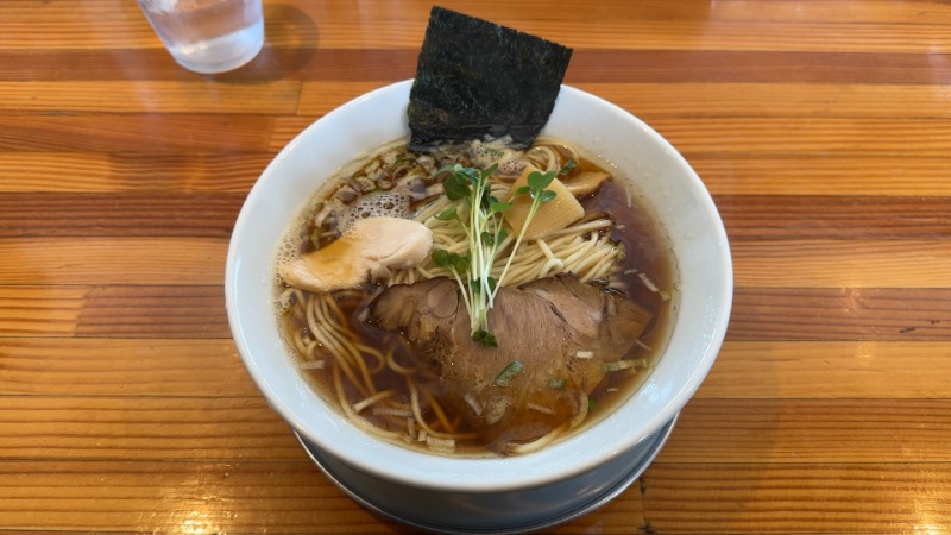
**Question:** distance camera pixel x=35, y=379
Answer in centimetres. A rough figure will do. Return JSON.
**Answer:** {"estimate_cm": 40}

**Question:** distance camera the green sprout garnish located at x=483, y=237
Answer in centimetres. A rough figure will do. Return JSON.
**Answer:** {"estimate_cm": 39}

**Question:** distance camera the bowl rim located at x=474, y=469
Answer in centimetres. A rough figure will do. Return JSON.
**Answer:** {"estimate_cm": 30}

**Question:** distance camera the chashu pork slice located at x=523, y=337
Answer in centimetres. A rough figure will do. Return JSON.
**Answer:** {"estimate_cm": 35}

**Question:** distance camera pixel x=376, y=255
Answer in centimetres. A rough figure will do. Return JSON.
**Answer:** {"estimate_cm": 38}

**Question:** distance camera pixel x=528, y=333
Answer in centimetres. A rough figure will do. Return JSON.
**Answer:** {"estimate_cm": 35}

